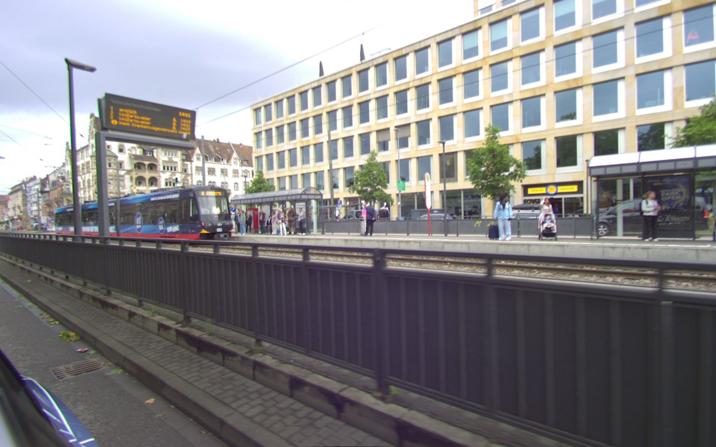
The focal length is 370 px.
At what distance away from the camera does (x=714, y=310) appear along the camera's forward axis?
12.3 ft

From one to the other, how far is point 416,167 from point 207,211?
24751 mm

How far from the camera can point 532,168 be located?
37.2 m

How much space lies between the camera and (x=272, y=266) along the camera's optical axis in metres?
8.38

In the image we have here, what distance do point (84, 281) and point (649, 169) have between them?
1542cm

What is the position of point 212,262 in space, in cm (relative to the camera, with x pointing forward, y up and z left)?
(958, -100, 362)

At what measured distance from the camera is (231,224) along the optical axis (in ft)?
70.9

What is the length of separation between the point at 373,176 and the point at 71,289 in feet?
98.3

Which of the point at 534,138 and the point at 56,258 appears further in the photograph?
the point at 534,138

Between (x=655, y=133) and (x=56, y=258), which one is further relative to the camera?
(x=655, y=133)

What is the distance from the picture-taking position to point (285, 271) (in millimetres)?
7537

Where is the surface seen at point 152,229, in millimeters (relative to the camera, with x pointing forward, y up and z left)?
(24459, -478, 13133)

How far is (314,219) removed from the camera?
23.6 meters

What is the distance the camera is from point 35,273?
9.53 metres

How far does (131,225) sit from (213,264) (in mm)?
21963

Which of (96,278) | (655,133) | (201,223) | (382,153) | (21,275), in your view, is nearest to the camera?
(96,278)

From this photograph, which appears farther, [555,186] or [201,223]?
[555,186]

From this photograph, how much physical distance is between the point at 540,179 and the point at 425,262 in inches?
985

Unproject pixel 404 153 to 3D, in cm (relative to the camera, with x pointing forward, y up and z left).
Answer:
(4093, 740, -575)

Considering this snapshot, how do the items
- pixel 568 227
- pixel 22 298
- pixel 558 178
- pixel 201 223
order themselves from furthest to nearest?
pixel 558 178 → pixel 201 223 → pixel 568 227 → pixel 22 298

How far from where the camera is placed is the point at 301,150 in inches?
2078

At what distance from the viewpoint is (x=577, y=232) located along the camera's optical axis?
14775 millimetres

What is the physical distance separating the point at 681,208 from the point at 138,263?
15992mm
